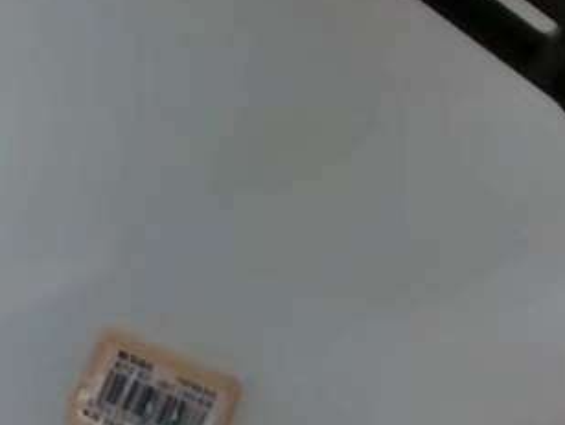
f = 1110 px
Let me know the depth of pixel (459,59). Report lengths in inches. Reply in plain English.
About 11 inches.
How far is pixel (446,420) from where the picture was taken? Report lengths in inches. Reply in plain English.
Depth: 9 inches.
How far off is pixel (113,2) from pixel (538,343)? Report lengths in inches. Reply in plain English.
5 inches or so.
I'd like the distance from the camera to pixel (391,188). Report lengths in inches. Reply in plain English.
10 inches.
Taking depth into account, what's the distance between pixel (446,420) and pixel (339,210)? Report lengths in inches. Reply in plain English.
roughly 2 inches
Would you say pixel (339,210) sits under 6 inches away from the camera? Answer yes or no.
no
